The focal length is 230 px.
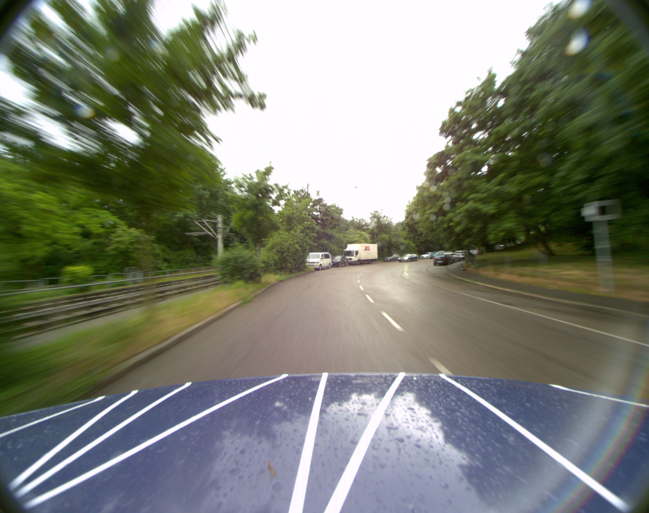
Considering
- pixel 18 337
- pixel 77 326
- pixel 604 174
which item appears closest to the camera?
pixel 18 337

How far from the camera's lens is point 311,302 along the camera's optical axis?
8502 mm

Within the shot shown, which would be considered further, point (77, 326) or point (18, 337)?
point (77, 326)

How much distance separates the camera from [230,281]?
30.2 feet

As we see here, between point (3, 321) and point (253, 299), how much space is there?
6.41 metres

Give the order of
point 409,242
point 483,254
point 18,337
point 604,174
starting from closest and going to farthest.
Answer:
1. point 18,337
2. point 604,174
3. point 483,254
4. point 409,242

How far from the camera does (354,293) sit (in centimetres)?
1014

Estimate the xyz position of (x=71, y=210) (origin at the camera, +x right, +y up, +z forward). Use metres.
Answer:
(-24.76, 4.70, 22.21)

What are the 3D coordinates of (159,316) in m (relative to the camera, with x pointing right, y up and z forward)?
(-4.33, -1.50, 5.94)

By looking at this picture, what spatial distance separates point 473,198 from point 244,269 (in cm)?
1307

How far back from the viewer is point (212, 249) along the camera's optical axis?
33.8 m

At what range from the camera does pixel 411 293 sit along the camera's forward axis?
989cm

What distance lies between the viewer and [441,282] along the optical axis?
44.7 ft

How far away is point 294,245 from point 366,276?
20.3 feet

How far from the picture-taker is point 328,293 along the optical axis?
400 inches

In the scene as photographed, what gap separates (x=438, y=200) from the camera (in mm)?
19550

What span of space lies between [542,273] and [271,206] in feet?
46.2

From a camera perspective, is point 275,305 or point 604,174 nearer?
point 275,305

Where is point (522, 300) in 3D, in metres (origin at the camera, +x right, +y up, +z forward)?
(7.23, -1.51, 8.38)

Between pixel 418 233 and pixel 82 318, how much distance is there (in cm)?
6264

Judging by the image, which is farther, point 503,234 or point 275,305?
point 503,234

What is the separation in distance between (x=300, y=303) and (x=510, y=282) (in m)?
11.1

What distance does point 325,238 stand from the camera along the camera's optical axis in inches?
1585
